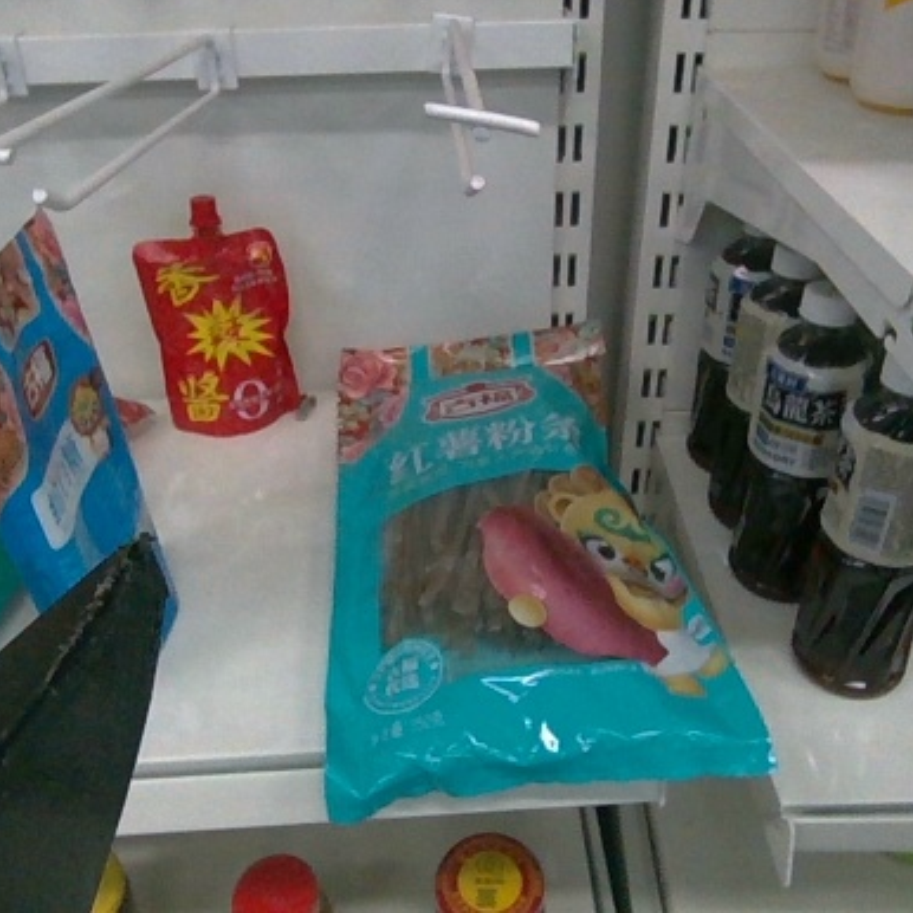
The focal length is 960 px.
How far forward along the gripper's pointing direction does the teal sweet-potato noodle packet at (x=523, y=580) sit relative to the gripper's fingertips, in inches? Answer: Approximately 11.4 inches.
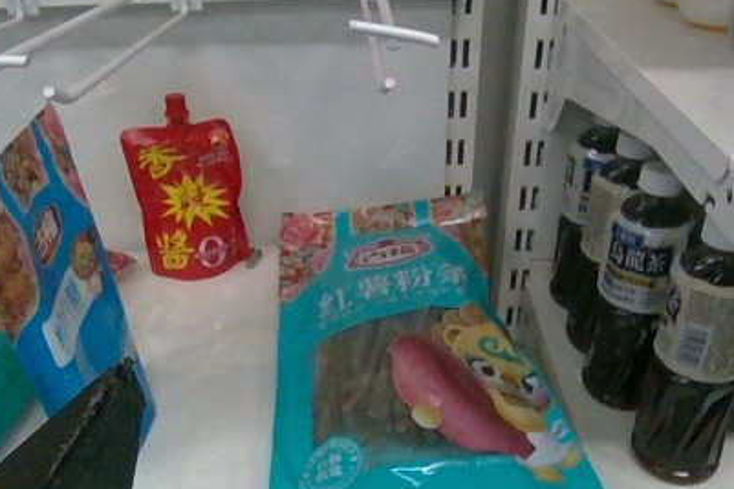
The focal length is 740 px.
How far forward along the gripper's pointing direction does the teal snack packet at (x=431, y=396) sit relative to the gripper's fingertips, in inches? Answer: Approximately 11.2 inches.
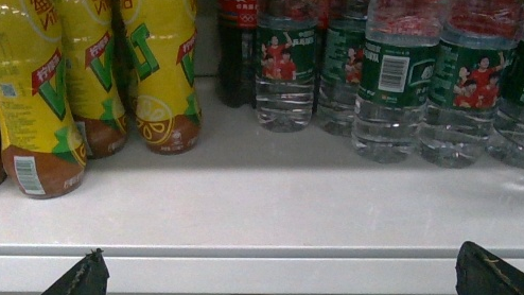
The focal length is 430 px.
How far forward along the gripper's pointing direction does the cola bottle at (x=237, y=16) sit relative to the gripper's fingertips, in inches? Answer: Approximately 16.5 inches.
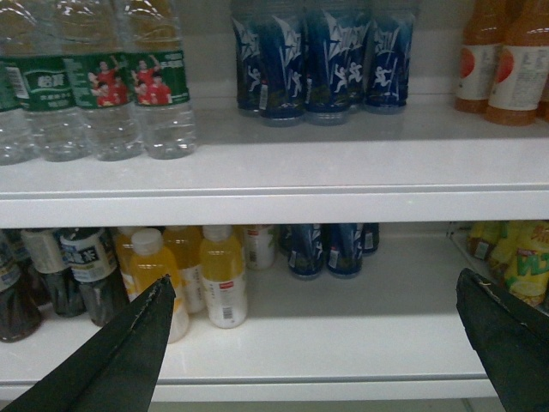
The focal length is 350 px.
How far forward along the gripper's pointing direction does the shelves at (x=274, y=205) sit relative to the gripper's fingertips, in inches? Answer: Approximately 8.6 inches.
